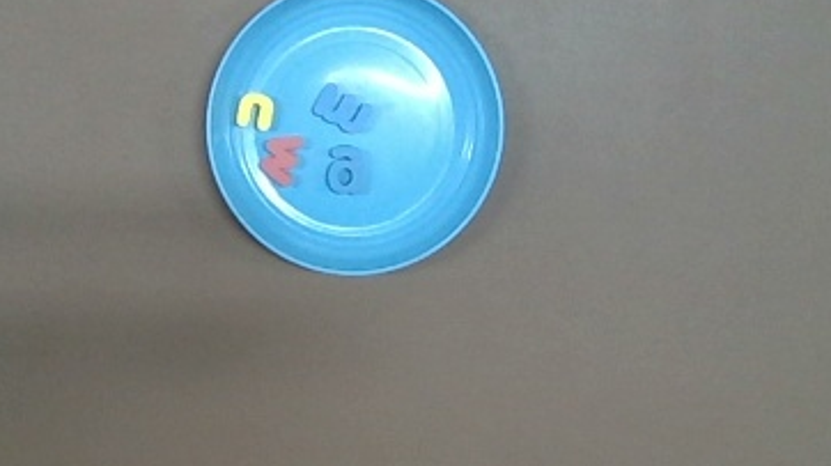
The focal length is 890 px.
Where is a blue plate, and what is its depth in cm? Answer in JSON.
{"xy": [354, 97], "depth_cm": 60.8}
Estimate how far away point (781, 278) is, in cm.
62.1
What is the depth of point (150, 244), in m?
0.624
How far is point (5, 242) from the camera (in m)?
0.624
